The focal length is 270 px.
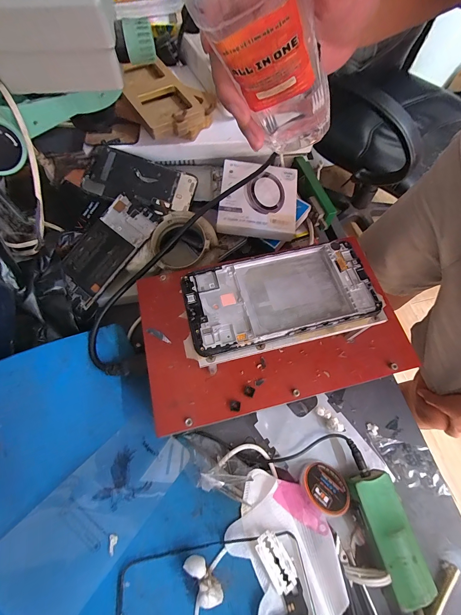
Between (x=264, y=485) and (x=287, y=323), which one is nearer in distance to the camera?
(x=287, y=323)

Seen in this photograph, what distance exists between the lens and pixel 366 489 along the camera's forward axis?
268 mm

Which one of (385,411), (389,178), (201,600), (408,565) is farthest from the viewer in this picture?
(389,178)

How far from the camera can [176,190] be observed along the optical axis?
0.379 m

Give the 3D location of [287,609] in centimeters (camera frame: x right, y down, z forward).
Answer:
(4.5, 24.0, 21.8)

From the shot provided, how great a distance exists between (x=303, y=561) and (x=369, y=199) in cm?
137.4

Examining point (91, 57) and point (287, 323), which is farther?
point (91, 57)

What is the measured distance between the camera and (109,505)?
0.773 feet

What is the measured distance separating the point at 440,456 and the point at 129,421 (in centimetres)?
123.3

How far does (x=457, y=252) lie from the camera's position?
0.441 metres

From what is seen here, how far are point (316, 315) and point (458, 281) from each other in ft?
1.277

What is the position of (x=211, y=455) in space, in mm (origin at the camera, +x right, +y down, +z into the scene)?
(-20, 160, 295)

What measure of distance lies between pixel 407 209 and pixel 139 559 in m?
0.626

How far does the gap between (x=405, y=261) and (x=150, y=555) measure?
594 millimetres

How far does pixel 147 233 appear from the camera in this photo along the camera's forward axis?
344mm

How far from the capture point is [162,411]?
0.246 meters

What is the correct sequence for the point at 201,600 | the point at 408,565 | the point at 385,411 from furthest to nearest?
the point at 385,411
the point at 408,565
the point at 201,600

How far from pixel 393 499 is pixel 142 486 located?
0.242 m

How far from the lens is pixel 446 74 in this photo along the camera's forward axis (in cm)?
123.5

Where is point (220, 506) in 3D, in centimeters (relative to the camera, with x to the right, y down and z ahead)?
(-1.0, 19.0, 26.2)

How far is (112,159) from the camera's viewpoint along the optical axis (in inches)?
14.65

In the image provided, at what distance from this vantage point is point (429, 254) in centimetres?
49.4

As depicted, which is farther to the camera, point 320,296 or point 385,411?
point 385,411
